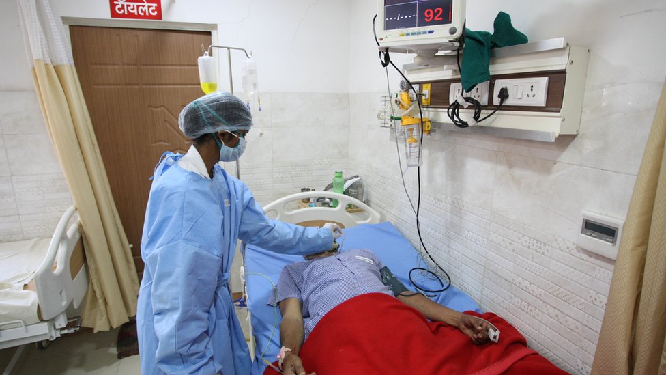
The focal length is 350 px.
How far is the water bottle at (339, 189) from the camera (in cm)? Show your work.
Edge pixels: (339, 171), (335, 207)
Physical size ≈ 28.3 cm
Size in the image = √((339 − 335)² + (207 − 171)²) = 36 px
Distance = focal length × physical size ÷ size in the image = 350 × 28.3 ÷ 36 = 275.1 cm
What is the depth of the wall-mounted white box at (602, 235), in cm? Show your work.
Edge pixels: (579, 230), (620, 241)
Physical size ≈ 13.6 cm
Size in the image = √((620 − 579)² + (241 − 230)²) = 42 px
Distance = focal length × physical size ÷ size in the image = 350 × 13.6 ÷ 42 = 113.3 cm
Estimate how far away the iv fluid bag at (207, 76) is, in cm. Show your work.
Edge pixels: (205, 53), (210, 93)
Physical size ≈ 24.2 cm
Size in the image = √((210 − 205)² + (93 − 53)²) = 40 px
Distance = focal length × physical size ÷ size in the image = 350 × 24.2 ÷ 40 = 211.8 cm
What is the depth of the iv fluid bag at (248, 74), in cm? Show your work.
Edge pixels: (248, 58), (250, 95)
Physical size ≈ 24.5 cm
Size in the image = √((250 − 248)² + (95 − 58)²) = 37 px
Distance = focal length × physical size ÷ size in the image = 350 × 24.5 ÷ 37 = 231.8 cm
